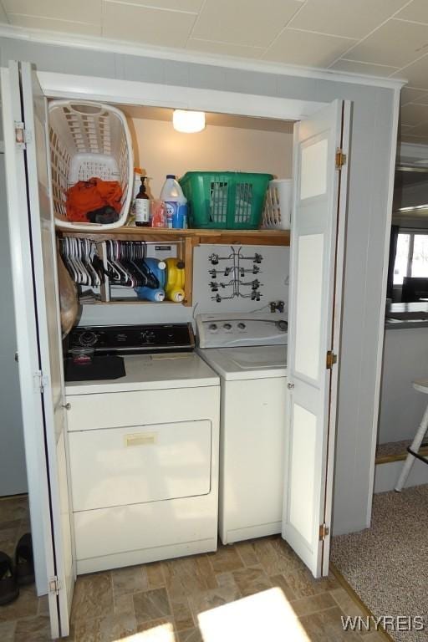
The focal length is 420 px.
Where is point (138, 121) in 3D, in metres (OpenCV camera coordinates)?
(-0.44, -1.17, 2.44)

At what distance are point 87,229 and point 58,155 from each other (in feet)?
1.36

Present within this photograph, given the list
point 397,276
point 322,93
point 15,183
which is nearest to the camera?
point 15,183

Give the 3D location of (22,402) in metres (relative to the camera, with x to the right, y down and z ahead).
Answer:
(-0.78, 0.33, 1.70)

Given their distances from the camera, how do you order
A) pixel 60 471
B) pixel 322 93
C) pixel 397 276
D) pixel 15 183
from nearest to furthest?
pixel 15 183, pixel 60 471, pixel 322 93, pixel 397 276

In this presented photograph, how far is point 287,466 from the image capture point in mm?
2156

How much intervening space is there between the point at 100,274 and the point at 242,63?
4.12 feet

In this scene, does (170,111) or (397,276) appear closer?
(170,111)

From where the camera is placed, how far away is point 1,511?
2496mm

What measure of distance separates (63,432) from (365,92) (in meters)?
2.10

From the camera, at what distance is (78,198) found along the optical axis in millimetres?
2078

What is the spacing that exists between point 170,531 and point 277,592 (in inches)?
22.2

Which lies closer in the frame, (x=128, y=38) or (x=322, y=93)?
(x=128, y=38)

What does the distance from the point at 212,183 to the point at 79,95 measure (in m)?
0.74

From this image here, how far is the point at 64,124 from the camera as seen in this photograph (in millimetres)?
2002

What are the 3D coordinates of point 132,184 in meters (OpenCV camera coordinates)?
(-0.39, -0.66, 2.01)

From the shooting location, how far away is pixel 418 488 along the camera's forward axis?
2770 millimetres

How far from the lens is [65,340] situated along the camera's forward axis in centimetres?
234

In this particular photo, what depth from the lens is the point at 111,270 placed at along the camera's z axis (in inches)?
92.9

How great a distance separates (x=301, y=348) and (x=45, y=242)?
1200 millimetres

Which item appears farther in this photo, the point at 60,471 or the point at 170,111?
the point at 170,111

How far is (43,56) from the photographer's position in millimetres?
1653

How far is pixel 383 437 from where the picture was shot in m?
3.00
